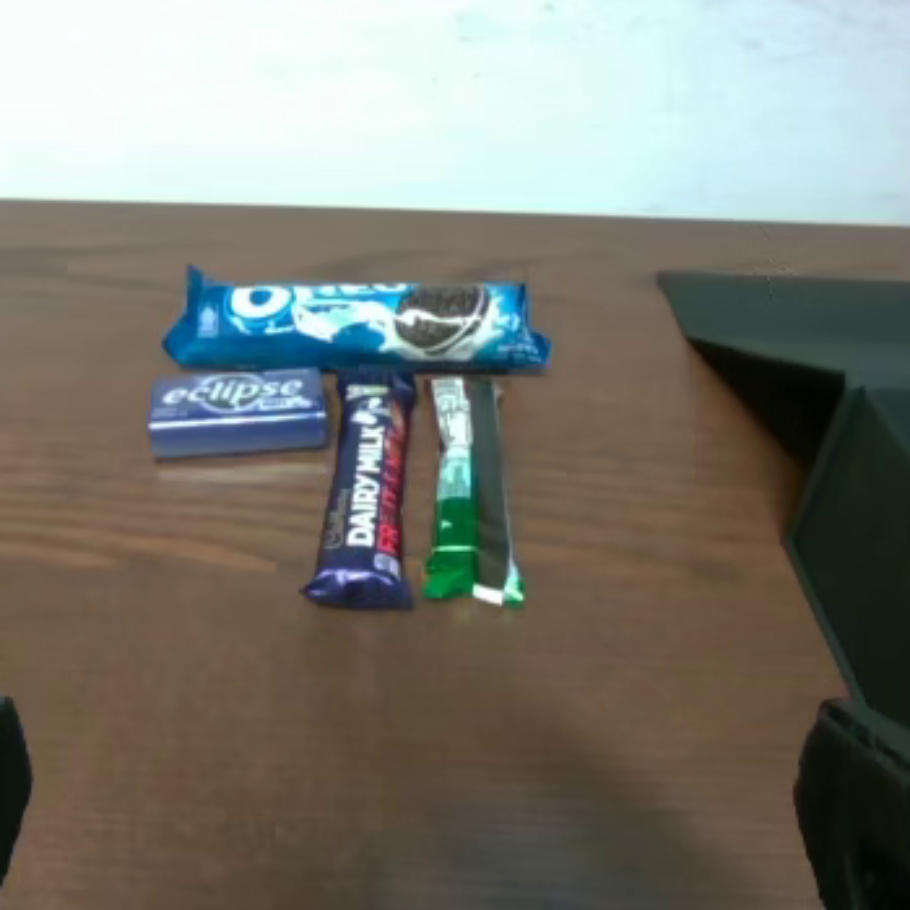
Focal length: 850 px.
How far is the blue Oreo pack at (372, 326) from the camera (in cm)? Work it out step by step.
True span ≈ 17.6 cm
Opposite edges: (184, 317), (540, 334)
Span in the image = √((540 − 184)² + (334 − 317)²) = 356 px
Distance from the camera = focal length × true span ÷ span in the image = 850 × 17.6 ÷ 356 = 42.0 cm
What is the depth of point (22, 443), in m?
0.39
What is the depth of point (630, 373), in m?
0.45
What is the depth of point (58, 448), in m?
0.39
